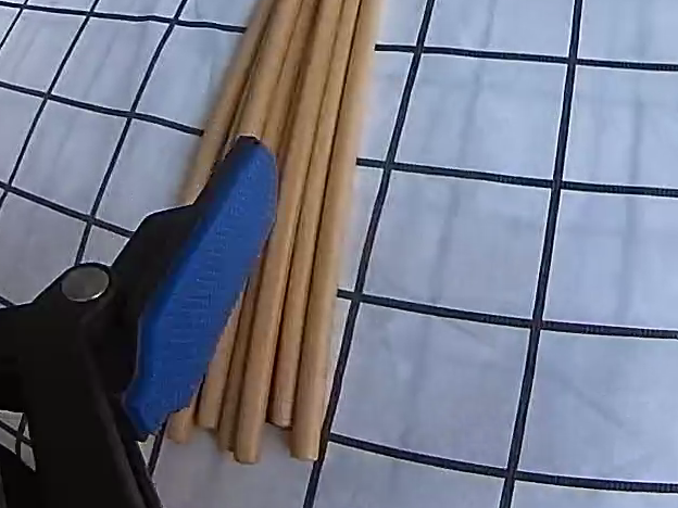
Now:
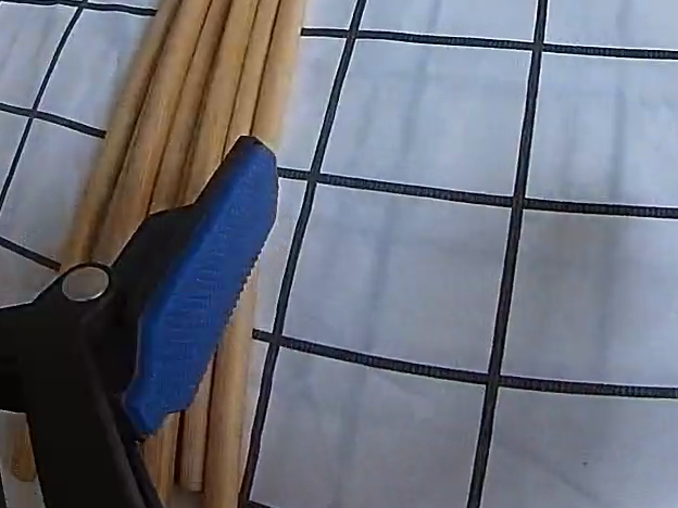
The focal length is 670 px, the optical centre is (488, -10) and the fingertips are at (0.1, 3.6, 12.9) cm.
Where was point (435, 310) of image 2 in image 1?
[491, 271]
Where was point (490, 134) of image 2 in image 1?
[534, 131]
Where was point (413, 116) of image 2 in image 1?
[471, 117]
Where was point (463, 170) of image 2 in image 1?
[513, 160]
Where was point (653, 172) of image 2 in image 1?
[664, 161]
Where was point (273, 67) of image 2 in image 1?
[353, 76]
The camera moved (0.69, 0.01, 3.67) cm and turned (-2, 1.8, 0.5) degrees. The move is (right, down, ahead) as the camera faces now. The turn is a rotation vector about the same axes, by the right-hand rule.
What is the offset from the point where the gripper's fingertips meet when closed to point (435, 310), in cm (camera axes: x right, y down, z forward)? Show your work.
In image 1: (491, 271)
Lens distortion: too large to triangulate
Depth by eye: about 12.4 cm
Right of the camera: about -1.1 cm
Down from the camera: about 6.5 cm
Offset = (right, down, depth) - fingertips = (-1.1, 6.5, 12.4) - (0.1, 3.6, 12.9) = (-1.2, 2.9, -0.5) cm
Between the fingers? no
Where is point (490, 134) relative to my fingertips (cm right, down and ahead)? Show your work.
In image 1: (534, 131)
Lens distortion: small
Corrected for the turn = (534, 131) rotated by (2, -1.8, -0.5) degrees = (514, 106)
Shift in y = 106 - 134 = -28 px
Pixels from centre = 106 - (-10) = 116 px
Depth = (focal length * move down - pixels from centre * move ahead) / shift = (670 * 0.01 - 116 * 3.67) / (-28) = (6.7 - 425.72) / (-28) = -419.02 / (-28) = 15.0 cm
Right of the camera = (x - centre x) * depth / focal length = (490 - 488) * 15.0 / 670 = 0.0 cm
Down from the camera = (y - centre y) * depth / focal length = (134 - (-10)) * 15.0 / 670 = 3.2 cm
Offset = (right, down, depth) - fingertips = (0.0, 3.2, 15.0) - (0.1, 3.6, 12.9) = (-0.1, -0.4, 2.1) cm
Between the fingers? no
